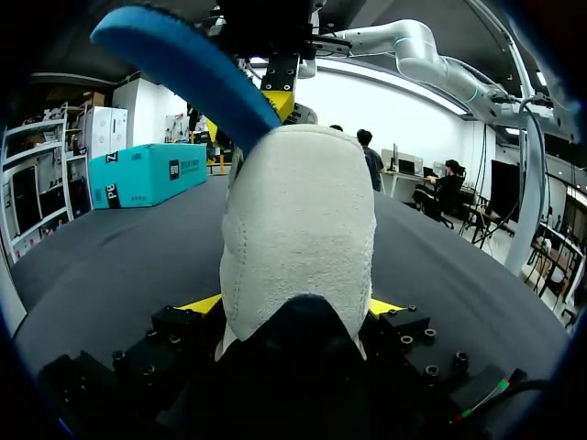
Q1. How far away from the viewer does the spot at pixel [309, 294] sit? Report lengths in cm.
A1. about 6.6 centimetres

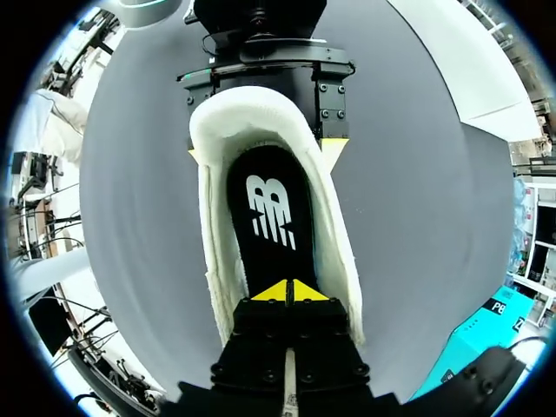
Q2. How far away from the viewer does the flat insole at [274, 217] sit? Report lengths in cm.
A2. about 13.3 centimetres

